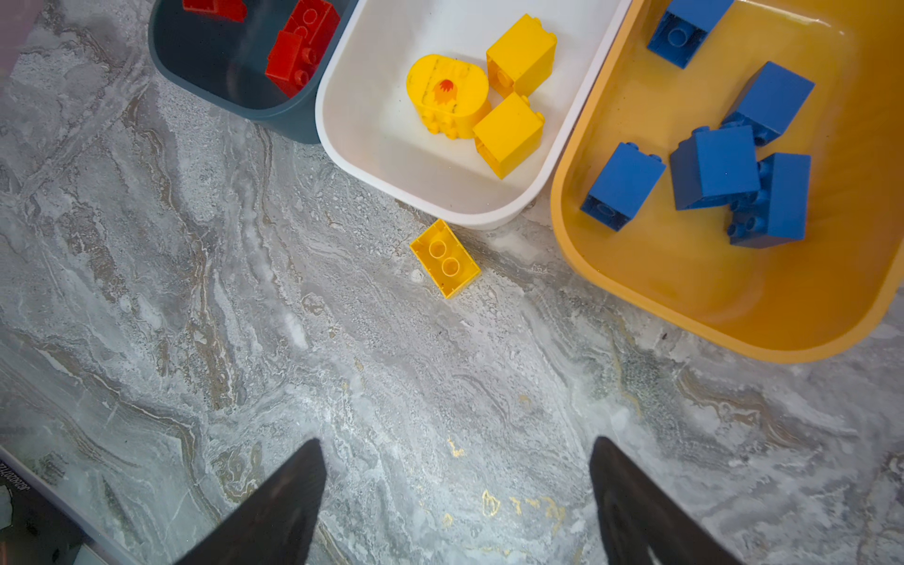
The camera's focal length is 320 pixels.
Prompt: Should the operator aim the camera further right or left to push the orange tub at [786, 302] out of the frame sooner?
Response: Left.

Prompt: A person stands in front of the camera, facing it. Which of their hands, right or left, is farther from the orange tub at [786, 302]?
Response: Right.

